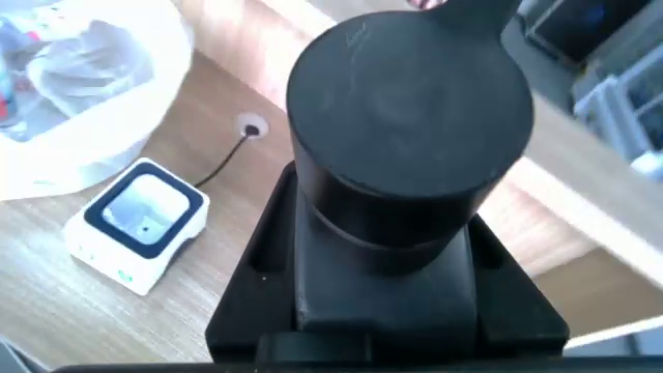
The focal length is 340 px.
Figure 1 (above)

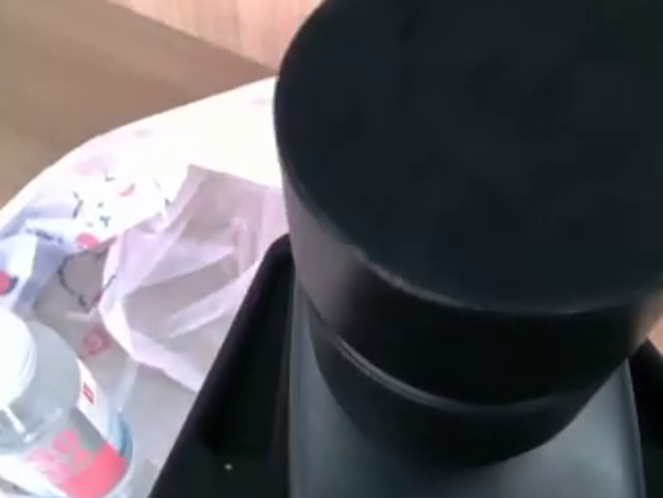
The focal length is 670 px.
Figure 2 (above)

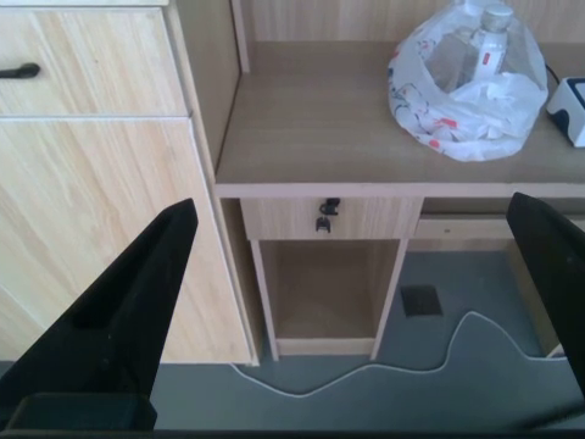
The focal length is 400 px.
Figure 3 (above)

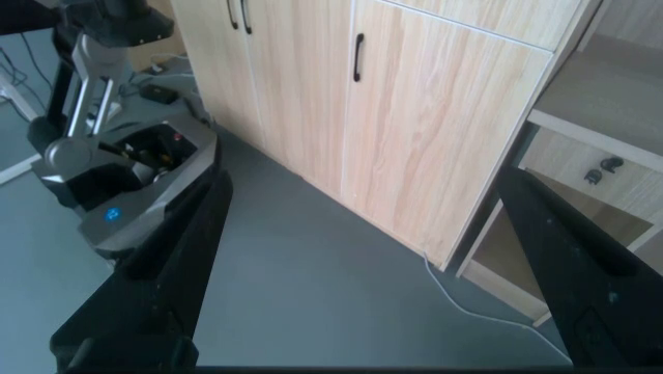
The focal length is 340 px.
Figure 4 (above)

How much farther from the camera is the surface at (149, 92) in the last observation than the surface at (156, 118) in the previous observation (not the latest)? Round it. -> 100 cm
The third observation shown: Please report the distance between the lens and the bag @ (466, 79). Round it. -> approx. 51 cm
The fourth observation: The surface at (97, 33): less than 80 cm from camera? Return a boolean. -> true
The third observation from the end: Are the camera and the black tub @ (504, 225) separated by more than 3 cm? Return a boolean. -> true
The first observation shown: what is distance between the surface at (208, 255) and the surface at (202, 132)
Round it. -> approx. 17 cm
